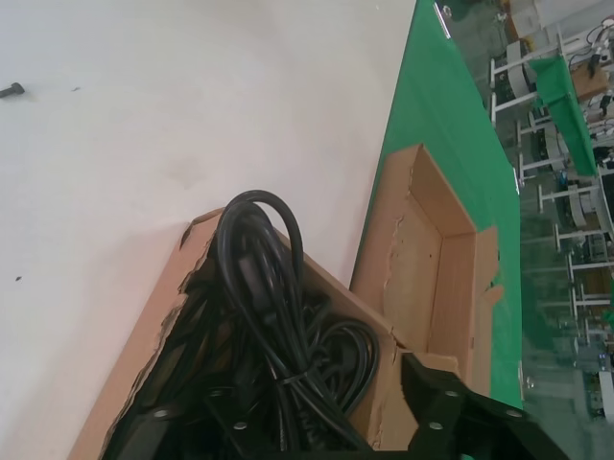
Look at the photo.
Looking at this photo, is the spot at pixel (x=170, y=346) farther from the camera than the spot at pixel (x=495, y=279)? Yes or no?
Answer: No.
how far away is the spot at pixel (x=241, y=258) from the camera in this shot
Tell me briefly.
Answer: Approximately 7.7 inches.
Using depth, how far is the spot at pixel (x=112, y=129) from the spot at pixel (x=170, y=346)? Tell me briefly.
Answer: They're about 5.1 inches apart.
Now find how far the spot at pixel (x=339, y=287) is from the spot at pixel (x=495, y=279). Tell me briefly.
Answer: Roughly 22.9 inches in a straight line.
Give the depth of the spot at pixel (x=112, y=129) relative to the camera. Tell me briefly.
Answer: That's 8.6 inches.
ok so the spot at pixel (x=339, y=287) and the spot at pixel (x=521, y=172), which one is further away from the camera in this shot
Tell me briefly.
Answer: That would be the spot at pixel (x=521, y=172).
